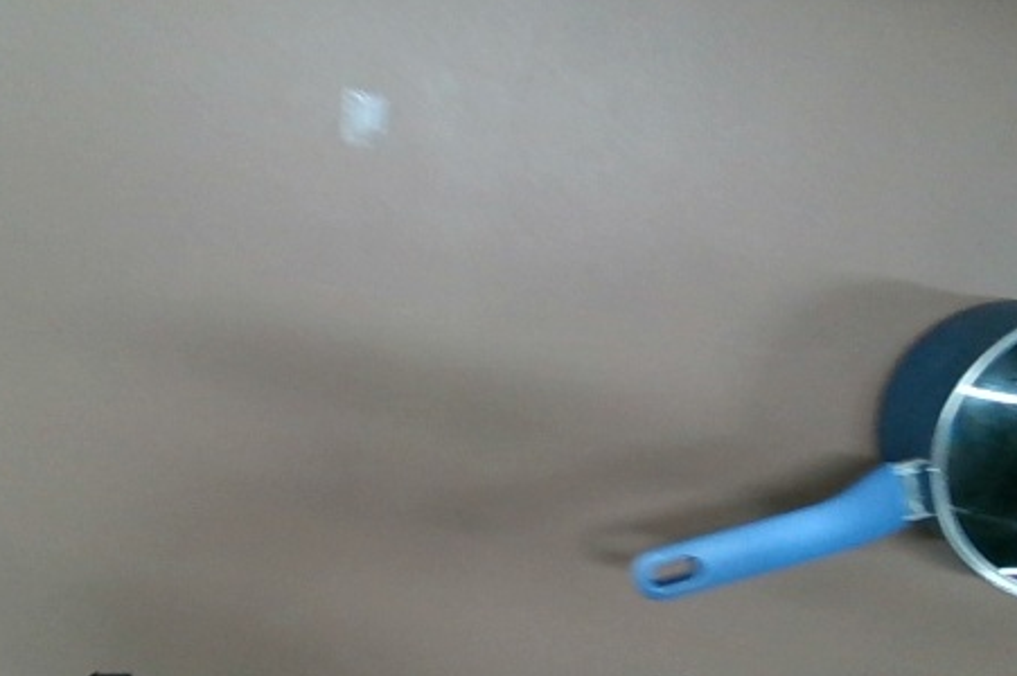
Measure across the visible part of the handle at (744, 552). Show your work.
Actual span ≈ 17.1 cm
Opposite edges: (638, 591), (924, 486)
Apparent span = √((924 − 638)² + (591 − 486)²) = 305 px
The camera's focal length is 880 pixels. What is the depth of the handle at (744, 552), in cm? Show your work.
Distance from the camera = focal length × actual span ÷ apparent span = 880 × 17.1 ÷ 305 = 49.3 cm
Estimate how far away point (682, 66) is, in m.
0.519
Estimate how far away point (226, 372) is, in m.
0.559
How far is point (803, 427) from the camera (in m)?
0.555
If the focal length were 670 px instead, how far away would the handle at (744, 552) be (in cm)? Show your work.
Distance from the camera = focal length × actual span ÷ apparent span = 670 × 17.1 ÷ 305 = 37.6 cm
